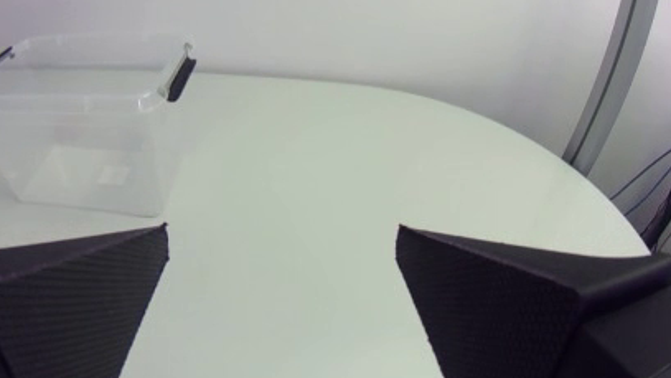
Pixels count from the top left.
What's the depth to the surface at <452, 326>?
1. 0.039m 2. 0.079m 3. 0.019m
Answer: 2
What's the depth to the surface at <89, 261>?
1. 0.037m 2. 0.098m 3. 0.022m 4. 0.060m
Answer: 4
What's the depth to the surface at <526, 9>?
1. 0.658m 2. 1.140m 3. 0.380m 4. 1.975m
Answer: 1
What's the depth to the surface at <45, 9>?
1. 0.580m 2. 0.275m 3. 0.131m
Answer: 1
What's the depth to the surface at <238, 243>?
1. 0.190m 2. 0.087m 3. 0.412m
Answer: 3
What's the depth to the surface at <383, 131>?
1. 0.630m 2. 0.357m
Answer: 1
